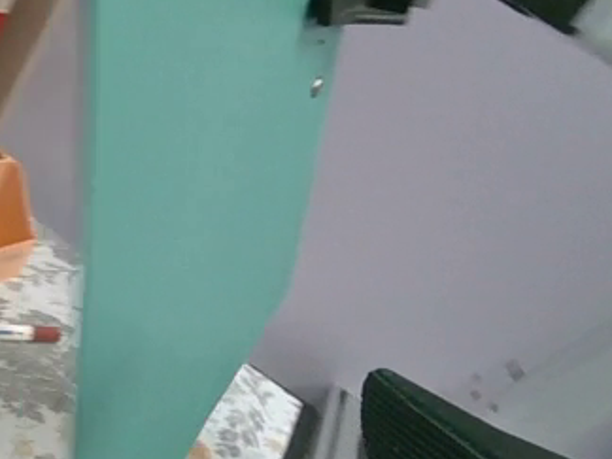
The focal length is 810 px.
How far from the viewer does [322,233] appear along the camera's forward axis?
89.8 cm

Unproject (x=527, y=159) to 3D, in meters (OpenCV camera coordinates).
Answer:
(0.209, -0.066, 0.860)

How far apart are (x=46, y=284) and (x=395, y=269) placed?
0.371m

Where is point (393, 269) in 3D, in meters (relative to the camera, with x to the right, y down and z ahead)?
(0.088, 0.043, 0.899)

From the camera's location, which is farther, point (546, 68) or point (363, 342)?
point (363, 342)

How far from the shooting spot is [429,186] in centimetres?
87.6

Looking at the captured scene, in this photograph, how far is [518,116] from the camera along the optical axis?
85.0 centimetres

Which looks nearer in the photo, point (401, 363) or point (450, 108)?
point (450, 108)

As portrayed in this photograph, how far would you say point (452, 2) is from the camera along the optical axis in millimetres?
832

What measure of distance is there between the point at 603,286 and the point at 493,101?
21.5cm

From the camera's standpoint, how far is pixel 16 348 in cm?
63.0

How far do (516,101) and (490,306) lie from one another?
21.1 centimetres

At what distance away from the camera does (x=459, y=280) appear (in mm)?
895

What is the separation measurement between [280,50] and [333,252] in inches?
25.72

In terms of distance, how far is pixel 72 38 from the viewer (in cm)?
88.1

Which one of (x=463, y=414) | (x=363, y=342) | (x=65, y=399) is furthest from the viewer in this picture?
(x=363, y=342)

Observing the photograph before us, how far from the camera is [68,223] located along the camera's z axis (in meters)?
0.877

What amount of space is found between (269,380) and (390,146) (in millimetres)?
270

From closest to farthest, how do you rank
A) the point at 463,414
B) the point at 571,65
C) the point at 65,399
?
1. the point at 463,414
2. the point at 65,399
3. the point at 571,65

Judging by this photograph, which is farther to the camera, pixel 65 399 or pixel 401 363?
pixel 401 363

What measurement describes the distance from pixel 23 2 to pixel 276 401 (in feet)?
1.469

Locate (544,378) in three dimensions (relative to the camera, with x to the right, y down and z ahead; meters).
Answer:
(0.147, 0.096, 0.553)

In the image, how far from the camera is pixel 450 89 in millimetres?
851
